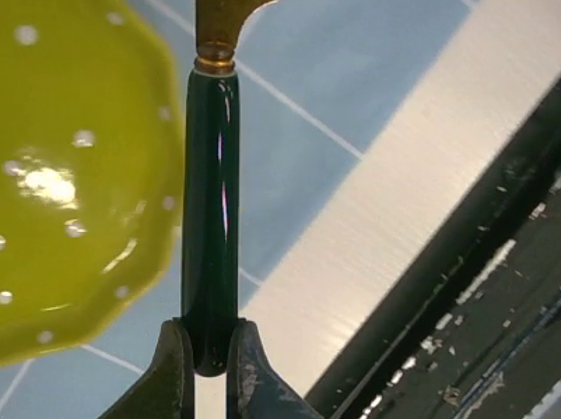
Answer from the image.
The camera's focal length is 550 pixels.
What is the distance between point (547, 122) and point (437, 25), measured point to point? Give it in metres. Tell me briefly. The 3D distance between point (547, 122) and point (437, 25) comes to 0.096 metres.
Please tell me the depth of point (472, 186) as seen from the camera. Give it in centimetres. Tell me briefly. The estimated depth of point (472, 186) from the camera is 31.5 centimetres.
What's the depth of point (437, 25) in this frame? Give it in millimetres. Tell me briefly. The camera is separated from point (437, 25) by 270 millimetres.
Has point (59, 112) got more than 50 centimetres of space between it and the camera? no
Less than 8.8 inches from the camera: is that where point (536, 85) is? no
